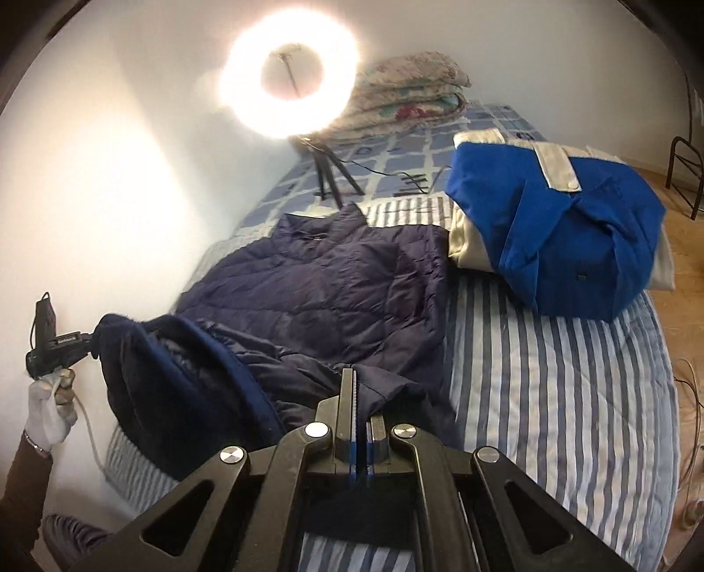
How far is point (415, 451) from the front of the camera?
69 mm

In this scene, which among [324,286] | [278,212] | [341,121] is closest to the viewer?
[324,286]

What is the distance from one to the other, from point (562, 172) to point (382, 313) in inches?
11.99

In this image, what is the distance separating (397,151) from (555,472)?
81.5 centimetres

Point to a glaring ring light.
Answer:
(288, 73)

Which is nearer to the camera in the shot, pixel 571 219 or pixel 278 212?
pixel 571 219

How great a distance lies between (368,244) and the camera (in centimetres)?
35.4

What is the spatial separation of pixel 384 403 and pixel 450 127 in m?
0.951

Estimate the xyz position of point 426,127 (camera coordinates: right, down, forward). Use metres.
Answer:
(0.252, -0.624, 0.785)

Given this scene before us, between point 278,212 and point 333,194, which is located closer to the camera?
point 333,194

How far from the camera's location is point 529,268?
225 mm

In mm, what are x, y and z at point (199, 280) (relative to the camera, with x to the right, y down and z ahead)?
(-374, -56, 569)

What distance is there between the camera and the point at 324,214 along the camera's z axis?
557 millimetres

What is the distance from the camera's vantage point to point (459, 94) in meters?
0.681

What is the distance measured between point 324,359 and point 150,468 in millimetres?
317

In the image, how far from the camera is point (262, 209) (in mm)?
740

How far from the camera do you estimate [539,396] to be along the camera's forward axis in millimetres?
202

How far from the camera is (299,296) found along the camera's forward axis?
0.363m
